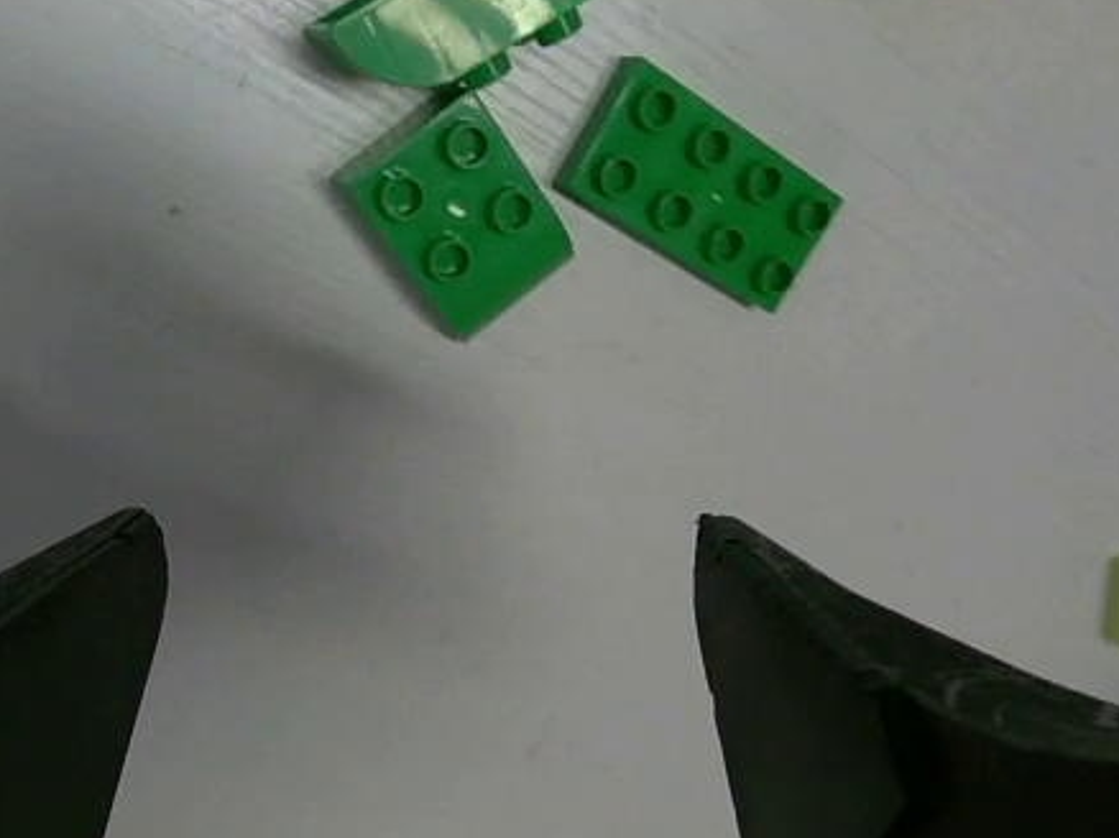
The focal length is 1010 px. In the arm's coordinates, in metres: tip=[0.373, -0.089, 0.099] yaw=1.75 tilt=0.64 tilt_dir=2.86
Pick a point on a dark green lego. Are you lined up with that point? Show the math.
Dark green lego: pixel (660, 164)
Going straight down, the gripper lands at: (321, 382)
Offset right in the image ≈ 0.075 m
Offset up in the image ≈ 0.047 m
Image right, in the arm's axes = (cos(yaw), sin(yaw)) = (cos(1.75), sin(1.75)) = (-0.178, 0.984)
Image up, in the arm's axes = (-sin(yaw), cos(yaw)) = (-0.984, -0.178)
Move = offset right × image right + offset up × image up = 0.075 × (-0.178, 0.984) + 0.047 × (-0.984, -0.178) = (-0.060, 0.065) m
Target = tip + move = (0.373, -0.089) + (-0.060, 0.065) = (0.313, -0.024) m
Distance to move = √((-0.060)² + 0.065²) = 0.088 m
Lined up (within 0.02 m)? 0.088 ≥ 0.02, so no
